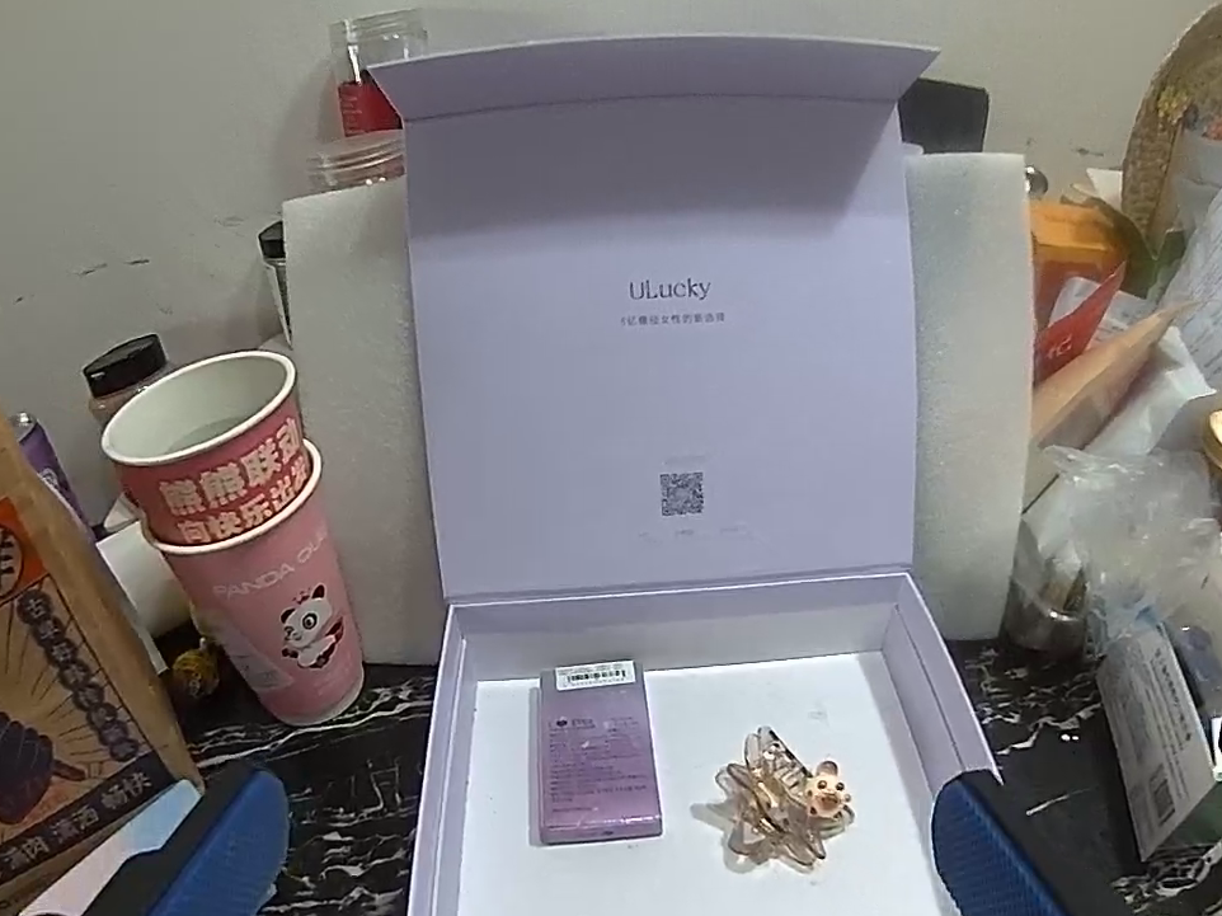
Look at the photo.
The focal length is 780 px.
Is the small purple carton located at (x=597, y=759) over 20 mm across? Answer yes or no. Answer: yes
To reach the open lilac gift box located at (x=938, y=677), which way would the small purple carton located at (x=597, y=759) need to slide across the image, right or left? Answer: right
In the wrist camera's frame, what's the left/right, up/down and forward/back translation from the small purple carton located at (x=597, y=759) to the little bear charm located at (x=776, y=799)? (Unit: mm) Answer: right 75, down 10 and back 33
